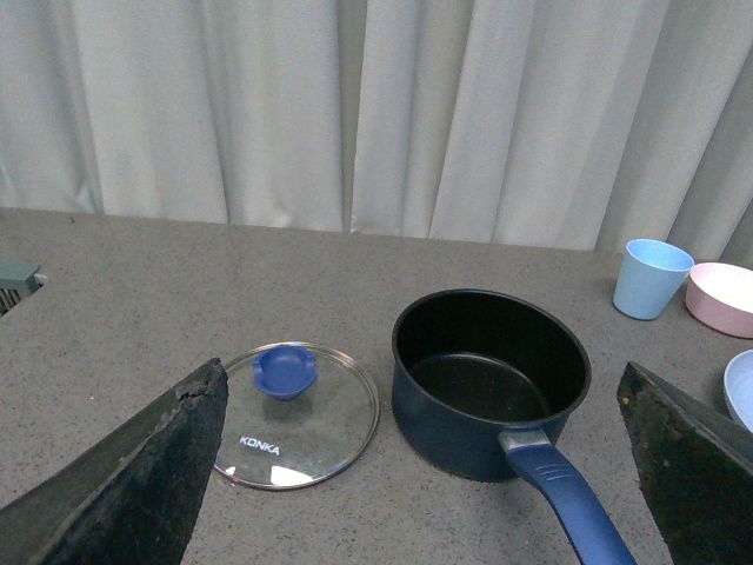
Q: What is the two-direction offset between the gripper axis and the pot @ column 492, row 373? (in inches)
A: right by 4.4, down by 9.9
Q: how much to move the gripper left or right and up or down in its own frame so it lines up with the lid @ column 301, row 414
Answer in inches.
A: left by 3.1, down by 9.8
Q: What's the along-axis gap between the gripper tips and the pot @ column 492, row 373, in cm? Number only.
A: 30.0
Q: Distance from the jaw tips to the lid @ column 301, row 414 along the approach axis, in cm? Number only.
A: 23.8
